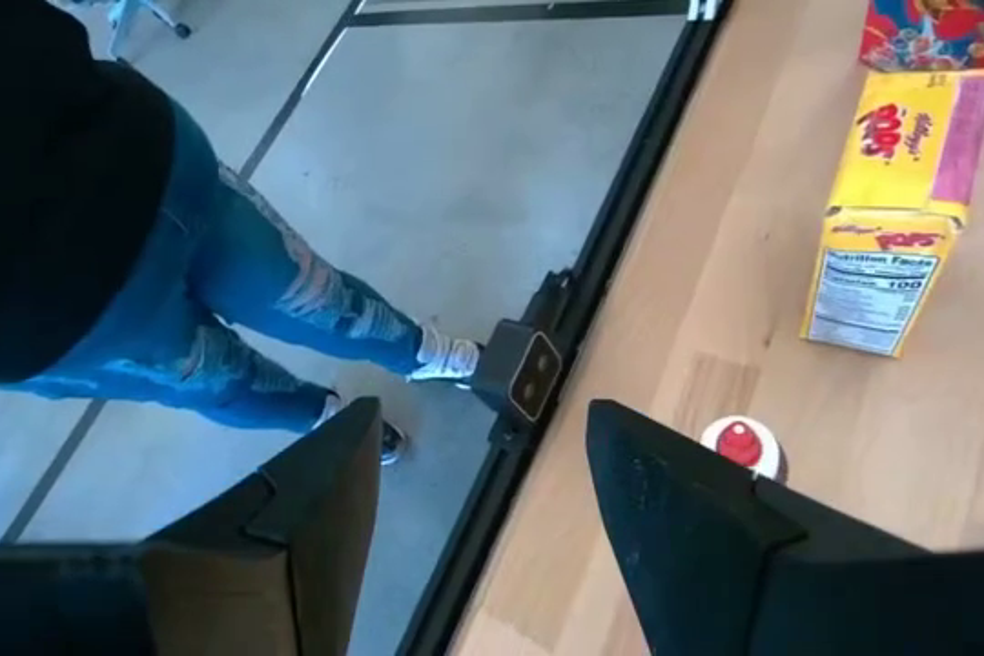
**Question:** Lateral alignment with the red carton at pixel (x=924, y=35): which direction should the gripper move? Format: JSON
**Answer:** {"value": "right"}

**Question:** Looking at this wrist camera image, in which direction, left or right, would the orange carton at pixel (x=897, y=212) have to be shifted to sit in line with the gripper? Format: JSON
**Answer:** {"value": "left"}

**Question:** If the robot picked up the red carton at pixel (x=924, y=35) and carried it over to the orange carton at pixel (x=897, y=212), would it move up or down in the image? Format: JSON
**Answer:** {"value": "down"}

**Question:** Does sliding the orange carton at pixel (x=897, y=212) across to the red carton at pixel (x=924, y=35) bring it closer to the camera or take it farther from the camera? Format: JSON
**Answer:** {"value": "farther"}

